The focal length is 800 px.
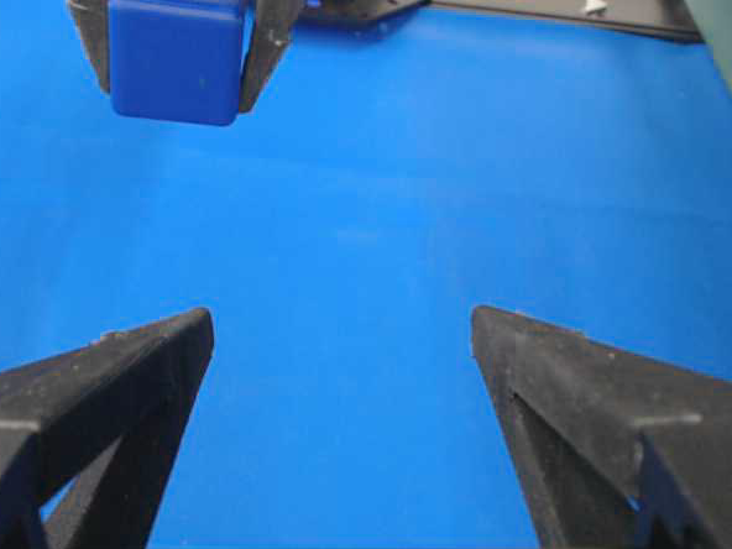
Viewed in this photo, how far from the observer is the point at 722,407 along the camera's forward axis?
9.3cm

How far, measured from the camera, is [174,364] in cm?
13.3

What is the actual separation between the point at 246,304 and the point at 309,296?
38 mm

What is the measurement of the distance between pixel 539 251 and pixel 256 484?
0.25 m

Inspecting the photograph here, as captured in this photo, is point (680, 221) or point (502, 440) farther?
point (680, 221)

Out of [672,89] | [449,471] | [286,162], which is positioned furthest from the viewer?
[672,89]

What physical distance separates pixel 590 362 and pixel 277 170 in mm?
455

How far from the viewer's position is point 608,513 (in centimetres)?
11.7

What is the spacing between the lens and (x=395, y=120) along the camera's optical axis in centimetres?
60.6

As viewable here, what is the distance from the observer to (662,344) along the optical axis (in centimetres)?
48.7

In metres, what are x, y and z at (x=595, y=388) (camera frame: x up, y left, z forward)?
(-0.014, -0.029, 0.101)

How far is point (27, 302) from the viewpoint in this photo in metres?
0.44

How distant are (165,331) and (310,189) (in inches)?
16.35

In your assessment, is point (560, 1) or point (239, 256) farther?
point (560, 1)

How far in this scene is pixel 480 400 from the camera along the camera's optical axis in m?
0.44

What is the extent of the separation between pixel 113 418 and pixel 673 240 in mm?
509

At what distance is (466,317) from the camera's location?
1.581ft

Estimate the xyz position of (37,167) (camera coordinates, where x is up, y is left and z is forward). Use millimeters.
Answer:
(69, 212, 516)

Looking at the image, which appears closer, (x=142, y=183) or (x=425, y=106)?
(x=142, y=183)

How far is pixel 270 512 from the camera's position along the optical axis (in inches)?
14.83

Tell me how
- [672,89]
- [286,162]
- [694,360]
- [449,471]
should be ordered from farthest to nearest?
[672,89] > [286,162] > [694,360] > [449,471]

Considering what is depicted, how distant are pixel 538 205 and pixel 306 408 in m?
0.24

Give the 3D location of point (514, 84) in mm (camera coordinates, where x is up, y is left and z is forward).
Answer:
(154, -121, 658)
